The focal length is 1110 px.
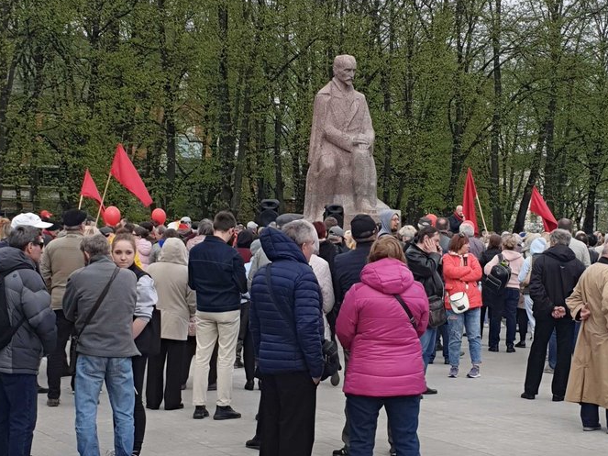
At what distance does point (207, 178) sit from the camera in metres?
39.8

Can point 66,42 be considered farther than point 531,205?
Yes

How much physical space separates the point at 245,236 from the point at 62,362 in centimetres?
298

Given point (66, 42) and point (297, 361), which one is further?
point (66, 42)

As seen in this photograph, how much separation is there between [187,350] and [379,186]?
27.2m

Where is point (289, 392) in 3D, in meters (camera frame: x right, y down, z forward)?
(-0.10, 1.17, 7.93)

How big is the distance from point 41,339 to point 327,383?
6.40 meters

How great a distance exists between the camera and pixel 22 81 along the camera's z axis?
1499 inches

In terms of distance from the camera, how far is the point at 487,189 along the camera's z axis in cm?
4336

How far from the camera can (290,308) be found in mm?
7931

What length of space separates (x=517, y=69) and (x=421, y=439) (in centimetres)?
3470

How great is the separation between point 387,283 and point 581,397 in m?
4.16

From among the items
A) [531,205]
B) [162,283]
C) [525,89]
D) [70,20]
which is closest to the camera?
[162,283]

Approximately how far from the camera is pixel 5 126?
114 feet

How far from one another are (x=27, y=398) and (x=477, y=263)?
322 inches

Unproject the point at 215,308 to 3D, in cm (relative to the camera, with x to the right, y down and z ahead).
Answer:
(-89, 80, 1113)

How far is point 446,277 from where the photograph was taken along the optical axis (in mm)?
15097

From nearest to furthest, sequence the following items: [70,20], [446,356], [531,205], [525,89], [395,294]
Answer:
[395,294] < [446,356] < [531,205] < [70,20] < [525,89]

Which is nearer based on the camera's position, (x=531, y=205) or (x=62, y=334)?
(x=62, y=334)

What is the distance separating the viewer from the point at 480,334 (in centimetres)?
1528

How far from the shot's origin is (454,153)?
4142 centimetres

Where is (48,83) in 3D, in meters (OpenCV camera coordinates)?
(-8.71, -4.90, 38.12)

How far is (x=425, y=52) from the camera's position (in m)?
38.5
